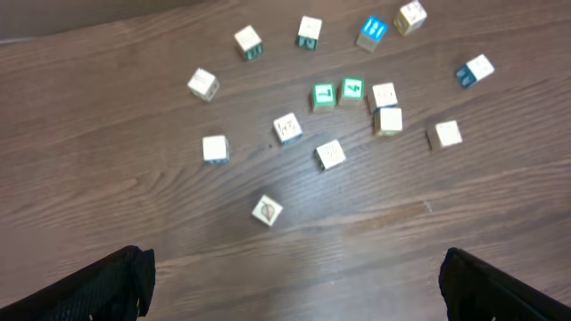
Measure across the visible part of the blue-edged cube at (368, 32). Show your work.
Actual size ≈ 3.1 cm
Edge pixels: (362, 28), (380, 39)
Apparent size = √((380 − 362)² + (39 − 28)²) = 21 px
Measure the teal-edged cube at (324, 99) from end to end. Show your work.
Actual size ≈ 3.7 cm
Edge pixels: (324, 83), (324, 110)
Apparent size = 110 − 83 = 27 px
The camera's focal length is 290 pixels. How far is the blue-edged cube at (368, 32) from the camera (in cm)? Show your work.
Distance from the camera = focal length × actual size / apparent size = 290 × 3.1 / 21 = 42.8 cm
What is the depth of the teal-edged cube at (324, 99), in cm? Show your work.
Distance from the camera = focal length × actual size / apparent size = 290 × 3.7 / 27 = 39.7 cm
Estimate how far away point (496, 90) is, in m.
0.439
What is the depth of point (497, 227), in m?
0.404
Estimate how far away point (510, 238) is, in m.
0.402
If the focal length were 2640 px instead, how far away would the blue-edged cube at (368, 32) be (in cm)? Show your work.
Distance from the camera = focal length × actual size / apparent size = 2640 × 3.1 / 21 = 389.7 cm
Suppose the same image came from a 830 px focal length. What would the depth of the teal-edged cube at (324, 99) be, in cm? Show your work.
Distance from the camera = focal length × actual size / apparent size = 830 × 3.7 / 27 = 113.7 cm
